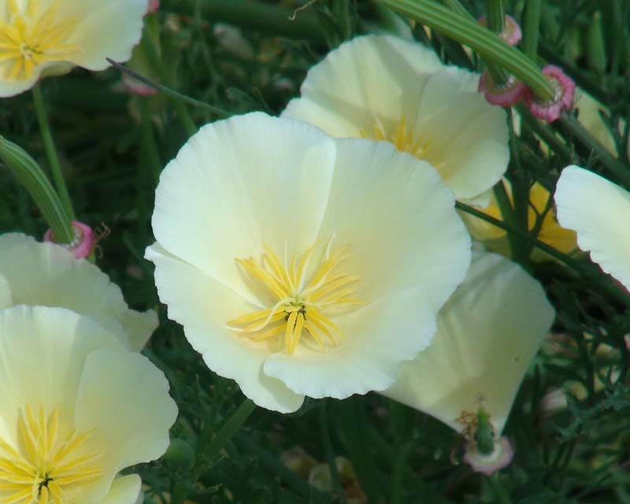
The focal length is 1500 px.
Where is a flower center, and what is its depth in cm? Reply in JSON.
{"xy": [298, 297], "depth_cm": 26.1}
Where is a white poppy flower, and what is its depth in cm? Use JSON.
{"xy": [302, 257], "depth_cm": 26.6}
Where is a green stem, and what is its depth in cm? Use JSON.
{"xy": [51, 151], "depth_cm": 28.8}
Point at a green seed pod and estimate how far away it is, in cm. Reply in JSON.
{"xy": [484, 433], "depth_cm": 26.6}
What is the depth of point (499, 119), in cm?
28.1
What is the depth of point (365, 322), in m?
0.26
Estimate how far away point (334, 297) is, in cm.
26.4
